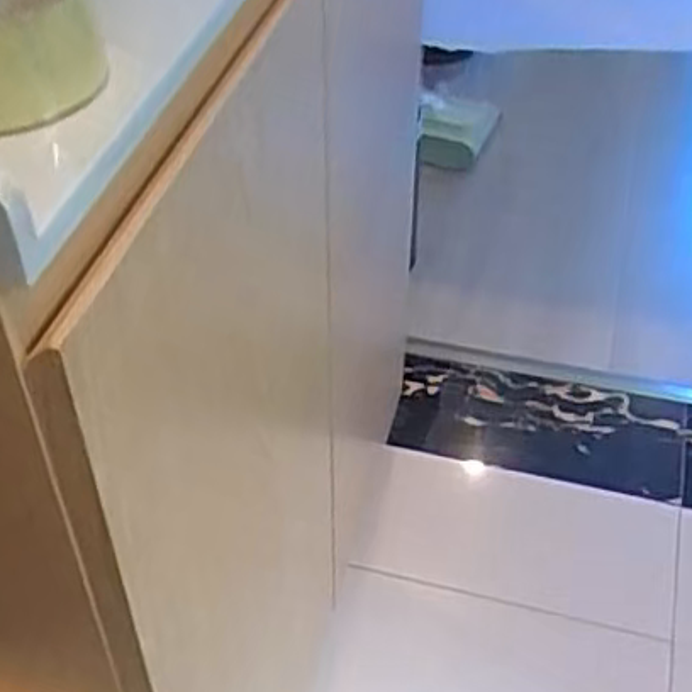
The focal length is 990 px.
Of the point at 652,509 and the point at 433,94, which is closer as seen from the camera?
the point at 652,509

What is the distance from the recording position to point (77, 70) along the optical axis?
0.355 metres

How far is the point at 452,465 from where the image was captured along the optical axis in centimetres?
136.3

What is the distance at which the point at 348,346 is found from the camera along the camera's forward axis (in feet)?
4.845

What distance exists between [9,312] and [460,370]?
1.251 m

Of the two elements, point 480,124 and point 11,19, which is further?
point 480,124

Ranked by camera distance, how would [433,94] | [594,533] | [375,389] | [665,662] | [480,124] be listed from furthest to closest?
[480,124], [433,94], [375,389], [594,533], [665,662]

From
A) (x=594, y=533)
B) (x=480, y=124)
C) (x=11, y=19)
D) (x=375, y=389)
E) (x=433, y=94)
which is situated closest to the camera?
(x=11, y=19)

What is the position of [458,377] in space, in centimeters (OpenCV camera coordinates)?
(17.4, 4.9, 153.8)

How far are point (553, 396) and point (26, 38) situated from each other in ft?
4.157

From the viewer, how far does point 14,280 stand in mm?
315

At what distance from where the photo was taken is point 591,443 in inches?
56.41

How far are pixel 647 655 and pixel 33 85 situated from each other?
40.09 inches

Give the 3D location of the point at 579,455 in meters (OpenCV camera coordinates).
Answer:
(0.332, 0.156, 1.424)

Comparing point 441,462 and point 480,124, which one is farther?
point 480,124

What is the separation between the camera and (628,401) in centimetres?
153.2

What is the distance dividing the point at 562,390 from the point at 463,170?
0.770 meters

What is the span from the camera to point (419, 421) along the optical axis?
1504mm

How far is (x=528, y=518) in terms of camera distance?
50.63 inches

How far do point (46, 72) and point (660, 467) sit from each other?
117.3cm

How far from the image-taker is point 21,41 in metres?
0.344

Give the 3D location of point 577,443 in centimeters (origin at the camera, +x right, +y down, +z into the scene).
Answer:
(33.4, 14.2, 144.6)

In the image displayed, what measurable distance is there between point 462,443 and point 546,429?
12.8 cm
